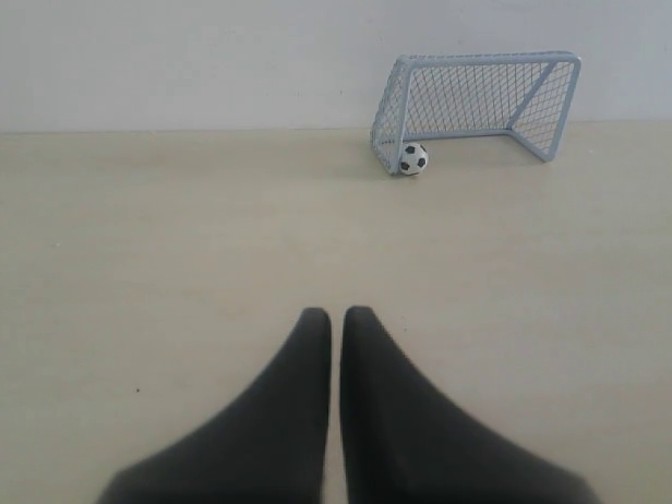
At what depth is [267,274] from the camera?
1.434 ft

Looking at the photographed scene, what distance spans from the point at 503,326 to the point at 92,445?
0.917ft

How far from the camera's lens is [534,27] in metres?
0.654

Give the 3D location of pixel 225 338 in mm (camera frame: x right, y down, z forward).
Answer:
(-77, 60, 376)

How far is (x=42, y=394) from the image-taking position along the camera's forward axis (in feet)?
1.087

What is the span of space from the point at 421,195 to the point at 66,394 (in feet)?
1.205

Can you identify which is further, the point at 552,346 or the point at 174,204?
the point at 174,204

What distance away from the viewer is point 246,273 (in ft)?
1.435

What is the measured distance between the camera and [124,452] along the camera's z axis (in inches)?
11.92

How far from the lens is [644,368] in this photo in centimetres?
37.2

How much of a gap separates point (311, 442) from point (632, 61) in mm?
799

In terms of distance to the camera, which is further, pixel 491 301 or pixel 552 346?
pixel 491 301

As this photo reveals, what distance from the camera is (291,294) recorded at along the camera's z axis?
41.8 cm

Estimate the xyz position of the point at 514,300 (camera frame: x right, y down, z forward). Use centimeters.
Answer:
(14.0, 3.8, 42.4)

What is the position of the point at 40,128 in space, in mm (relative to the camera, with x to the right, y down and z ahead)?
(-346, -146, 633)

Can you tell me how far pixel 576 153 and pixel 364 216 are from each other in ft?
1.047

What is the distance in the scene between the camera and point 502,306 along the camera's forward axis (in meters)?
0.418

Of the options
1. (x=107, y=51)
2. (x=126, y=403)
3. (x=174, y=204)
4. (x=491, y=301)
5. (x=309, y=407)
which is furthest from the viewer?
(x=107, y=51)

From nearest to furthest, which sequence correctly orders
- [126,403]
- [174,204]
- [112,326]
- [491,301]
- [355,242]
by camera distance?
[126,403] < [112,326] < [491,301] < [355,242] < [174,204]

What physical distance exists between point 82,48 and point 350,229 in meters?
0.362

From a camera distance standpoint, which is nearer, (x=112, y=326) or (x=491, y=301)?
(x=112, y=326)

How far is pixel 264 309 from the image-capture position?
403mm

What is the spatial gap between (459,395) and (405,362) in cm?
27.1
